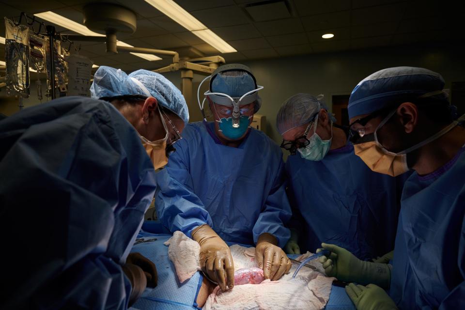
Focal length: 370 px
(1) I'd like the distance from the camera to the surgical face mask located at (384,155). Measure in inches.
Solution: It's about 37.1 in away.
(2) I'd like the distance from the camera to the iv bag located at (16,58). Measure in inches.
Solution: It's about 47.8 in away.
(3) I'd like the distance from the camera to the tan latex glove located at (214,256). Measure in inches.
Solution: It's about 39.9 in away.
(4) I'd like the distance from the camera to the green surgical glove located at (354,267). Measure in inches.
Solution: It's about 41.5 in away.
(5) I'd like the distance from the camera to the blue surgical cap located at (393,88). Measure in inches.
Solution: It's about 35.8 in away.
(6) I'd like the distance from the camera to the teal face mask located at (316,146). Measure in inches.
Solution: It's about 51.7 in away.
